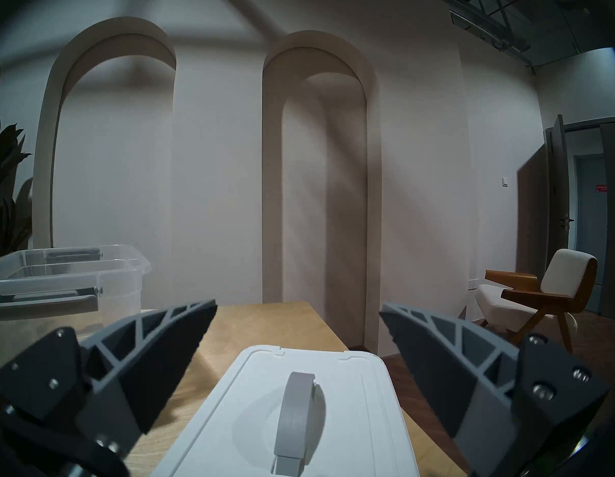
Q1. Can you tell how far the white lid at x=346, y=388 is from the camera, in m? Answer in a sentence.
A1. Measured from the camera, the white lid at x=346, y=388 is 0.29 metres away.

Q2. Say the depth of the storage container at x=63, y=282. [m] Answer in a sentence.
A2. From the look of it, the storage container at x=63, y=282 is 0.18 metres from the camera.

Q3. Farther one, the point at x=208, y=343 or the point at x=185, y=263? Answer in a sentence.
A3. Between the point at x=185, y=263 and the point at x=208, y=343, the one that lies farther from the camera is the point at x=185, y=263.

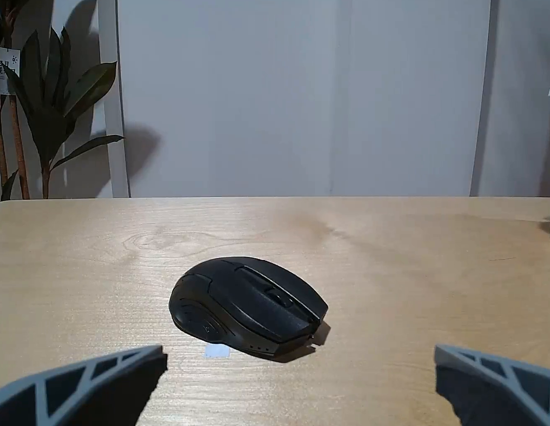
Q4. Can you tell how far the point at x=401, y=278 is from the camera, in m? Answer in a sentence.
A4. Measured from the camera, the point at x=401, y=278 is 0.33 metres away.

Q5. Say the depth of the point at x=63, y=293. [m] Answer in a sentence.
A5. From the look of it, the point at x=63, y=293 is 0.31 metres from the camera.

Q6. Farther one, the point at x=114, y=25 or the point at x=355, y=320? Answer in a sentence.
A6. Between the point at x=355, y=320 and the point at x=114, y=25, the one that lies farther from the camera is the point at x=114, y=25.

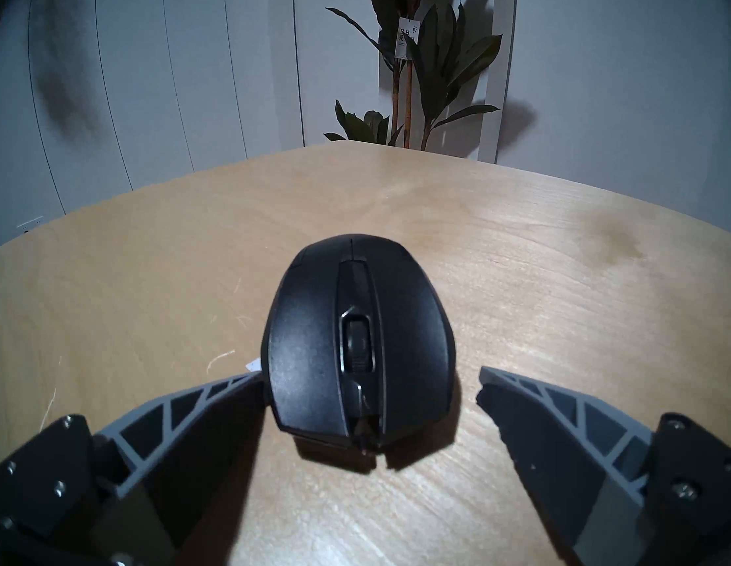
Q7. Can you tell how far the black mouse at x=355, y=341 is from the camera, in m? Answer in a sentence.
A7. Measured from the camera, the black mouse at x=355, y=341 is 0.10 metres away.

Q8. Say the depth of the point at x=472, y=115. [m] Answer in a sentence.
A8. From the look of it, the point at x=472, y=115 is 1.13 metres from the camera.

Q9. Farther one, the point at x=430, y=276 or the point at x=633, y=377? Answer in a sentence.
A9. Between the point at x=633, y=377 and the point at x=430, y=276, the one that lies farther from the camera is the point at x=430, y=276.

